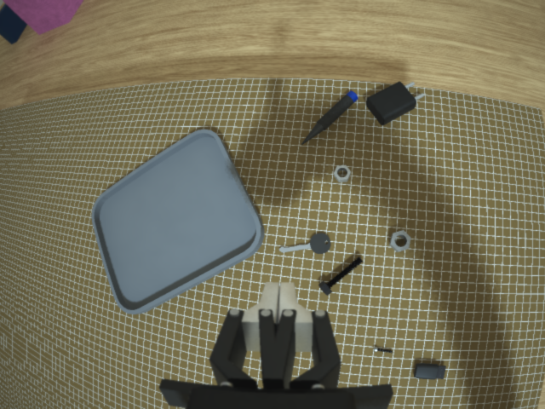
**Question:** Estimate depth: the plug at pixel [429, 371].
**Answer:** 25.6 centimeters.

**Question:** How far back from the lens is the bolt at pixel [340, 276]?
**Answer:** 30.0 centimeters.

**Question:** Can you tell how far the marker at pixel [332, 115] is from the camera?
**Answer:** 33.9 centimeters.

